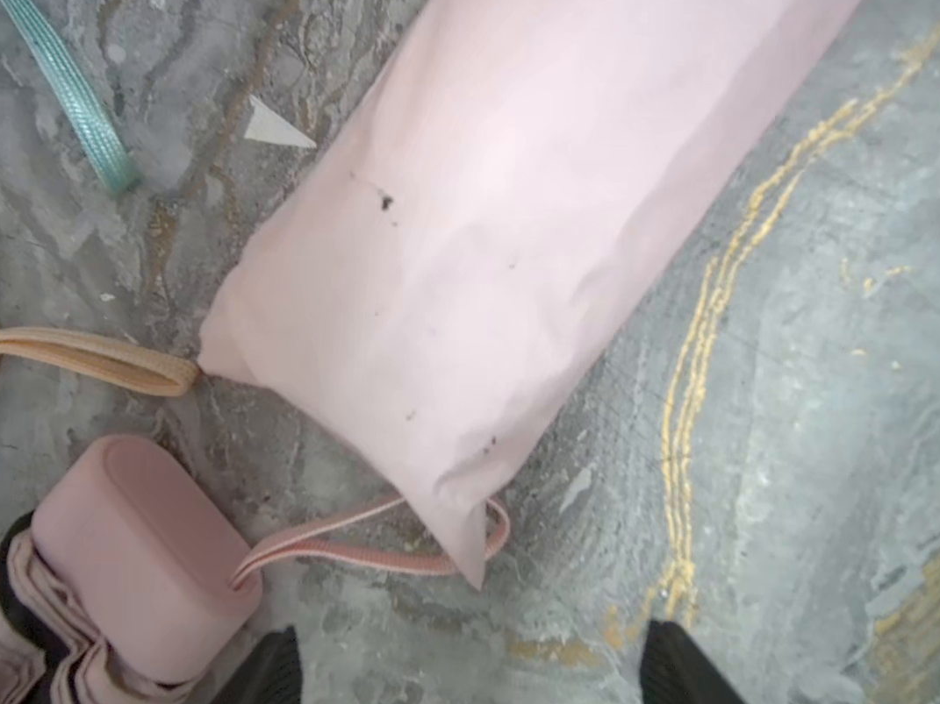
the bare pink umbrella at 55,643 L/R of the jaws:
left
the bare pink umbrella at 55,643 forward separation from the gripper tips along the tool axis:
0.023m
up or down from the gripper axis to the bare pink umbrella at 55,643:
down
